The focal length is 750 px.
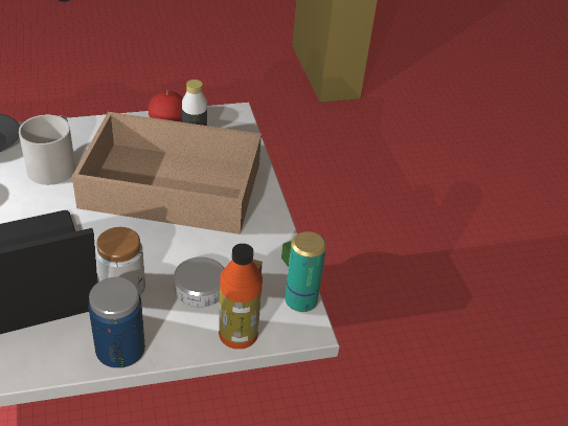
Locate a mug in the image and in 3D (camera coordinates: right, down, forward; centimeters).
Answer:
[49,156], at (-42.2, -10.2, 133.6)

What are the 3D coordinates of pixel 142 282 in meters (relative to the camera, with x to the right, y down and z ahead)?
(-0.224, 0.109, 1.180)

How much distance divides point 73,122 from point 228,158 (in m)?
0.340

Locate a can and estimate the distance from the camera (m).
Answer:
(304,271), 1.131 m

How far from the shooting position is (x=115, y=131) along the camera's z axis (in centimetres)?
145.3

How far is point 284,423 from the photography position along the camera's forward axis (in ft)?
6.826

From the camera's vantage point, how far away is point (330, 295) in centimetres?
244.4

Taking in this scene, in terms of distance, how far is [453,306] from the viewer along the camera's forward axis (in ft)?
8.046

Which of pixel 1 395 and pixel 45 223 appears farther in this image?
pixel 45 223

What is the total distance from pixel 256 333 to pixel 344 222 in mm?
1599

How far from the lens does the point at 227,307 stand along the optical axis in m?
1.078

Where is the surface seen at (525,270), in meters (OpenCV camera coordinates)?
(0.819, 0.196, 2.598)

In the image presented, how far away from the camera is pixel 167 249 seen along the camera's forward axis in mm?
1278

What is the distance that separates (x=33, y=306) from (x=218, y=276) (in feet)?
0.938

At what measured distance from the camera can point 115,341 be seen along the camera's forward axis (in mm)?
1043

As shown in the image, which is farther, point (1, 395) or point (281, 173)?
point (281, 173)

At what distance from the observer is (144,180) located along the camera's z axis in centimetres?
140.3

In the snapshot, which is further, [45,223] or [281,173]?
[281,173]

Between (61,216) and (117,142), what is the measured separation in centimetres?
23.1
